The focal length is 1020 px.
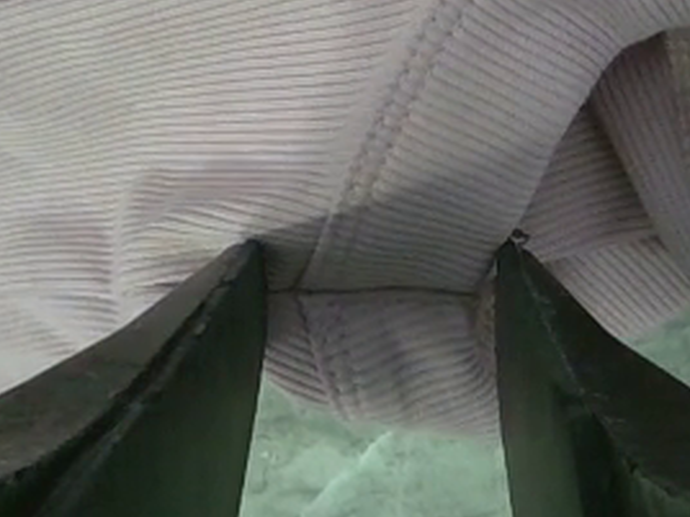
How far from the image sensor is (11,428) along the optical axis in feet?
0.284

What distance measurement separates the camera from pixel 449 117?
0.132 metres

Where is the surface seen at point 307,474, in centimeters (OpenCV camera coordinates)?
(-0.7, 4.2, 20.6)

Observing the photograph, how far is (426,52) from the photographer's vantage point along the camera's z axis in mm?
128

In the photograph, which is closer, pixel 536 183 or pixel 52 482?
pixel 52 482

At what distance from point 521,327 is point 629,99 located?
1.55 inches

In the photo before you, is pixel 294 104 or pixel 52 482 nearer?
pixel 52 482

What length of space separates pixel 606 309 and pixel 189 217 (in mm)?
67

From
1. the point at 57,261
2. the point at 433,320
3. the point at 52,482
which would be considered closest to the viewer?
the point at 52,482

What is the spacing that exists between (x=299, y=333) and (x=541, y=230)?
3.9cm

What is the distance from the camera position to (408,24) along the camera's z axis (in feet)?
0.422

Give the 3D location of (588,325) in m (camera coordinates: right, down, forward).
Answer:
(0.027, 0.007, 0.110)

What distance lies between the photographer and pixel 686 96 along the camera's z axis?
0.129 m

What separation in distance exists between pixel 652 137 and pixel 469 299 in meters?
0.038

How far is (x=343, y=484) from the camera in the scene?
8.02 inches

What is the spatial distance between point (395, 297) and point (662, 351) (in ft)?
0.158

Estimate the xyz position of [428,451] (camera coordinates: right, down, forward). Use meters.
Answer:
(0.016, 0.036, 0.193)

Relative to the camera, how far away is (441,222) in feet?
0.470

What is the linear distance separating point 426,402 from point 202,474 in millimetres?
49

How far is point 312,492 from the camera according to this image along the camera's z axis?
20.7 centimetres

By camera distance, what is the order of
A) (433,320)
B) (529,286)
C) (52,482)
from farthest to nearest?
(433,320) > (529,286) > (52,482)

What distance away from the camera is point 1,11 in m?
0.155

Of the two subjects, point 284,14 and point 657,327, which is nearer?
point 284,14
